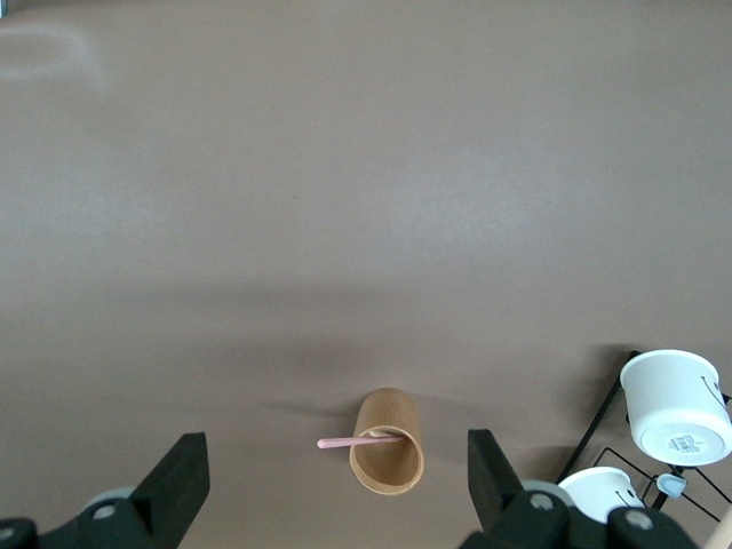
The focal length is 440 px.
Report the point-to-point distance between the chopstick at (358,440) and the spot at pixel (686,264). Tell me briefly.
The chopstick at (358,440) and the spot at pixel (686,264) sit about 46.8 centimetres from each other.
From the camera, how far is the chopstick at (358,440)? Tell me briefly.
Seen from the camera, the chopstick at (358,440) lies at a depth of 47.8 centimetres.
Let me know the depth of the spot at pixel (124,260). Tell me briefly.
The camera sees the spot at pixel (124,260) at a depth of 60.9 centimetres.
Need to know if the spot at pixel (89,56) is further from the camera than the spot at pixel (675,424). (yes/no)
yes
